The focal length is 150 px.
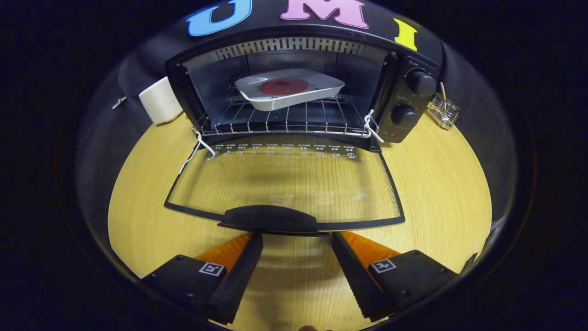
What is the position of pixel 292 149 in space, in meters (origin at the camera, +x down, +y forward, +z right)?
(-0.038, 0.223, -0.007)

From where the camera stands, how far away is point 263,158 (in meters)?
0.21

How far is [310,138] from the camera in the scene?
239 mm

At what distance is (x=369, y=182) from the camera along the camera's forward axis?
18.8cm

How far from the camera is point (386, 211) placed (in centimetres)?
15.9

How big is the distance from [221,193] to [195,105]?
142 millimetres

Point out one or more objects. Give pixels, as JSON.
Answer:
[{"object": "white tray", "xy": [289, 88]}, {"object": "wooden table", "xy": [441, 184]}, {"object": "white strings", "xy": [367, 120]}, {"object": "door handle", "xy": [270, 217]}, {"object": "wire rack", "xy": [280, 119]}, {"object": "glass door", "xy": [285, 184]}]

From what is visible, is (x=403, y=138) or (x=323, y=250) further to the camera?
(x=403, y=138)

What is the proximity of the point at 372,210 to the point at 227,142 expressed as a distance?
0.25 m

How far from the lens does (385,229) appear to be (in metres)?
0.14

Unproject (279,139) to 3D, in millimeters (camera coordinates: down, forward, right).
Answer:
(-59, 237, -30)

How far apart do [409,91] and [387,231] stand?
0.656 ft

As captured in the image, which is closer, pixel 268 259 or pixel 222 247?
pixel 222 247

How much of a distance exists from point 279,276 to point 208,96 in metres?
0.28

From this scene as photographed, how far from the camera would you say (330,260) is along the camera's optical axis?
0.13 meters

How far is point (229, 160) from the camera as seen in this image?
21.2cm

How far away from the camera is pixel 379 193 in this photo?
0.579ft

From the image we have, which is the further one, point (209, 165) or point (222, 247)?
point (209, 165)
